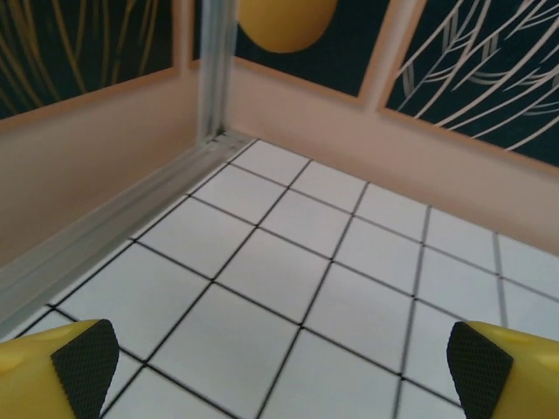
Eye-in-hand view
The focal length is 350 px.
Order the spot at pixel (222, 186) and the spot at pixel (98, 337) by distance to the camera: which is closest?
=> The spot at pixel (98, 337).
Order the spot at pixel (241, 402) and the spot at pixel (110, 99) by distance to the camera: which is closest?
=> The spot at pixel (241, 402).
Order the spot at pixel (88, 300) and the spot at pixel (243, 149) by distance to the camera: which is closest?
=> The spot at pixel (88, 300).
How much distance separates the camera from the spot at pixel (393, 326)?
=> 35.1 cm.
Estimate how far the spot at pixel (88, 300) lies from the spot at pixel (110, 99) in the physical scene.
=> 24.1 cm.
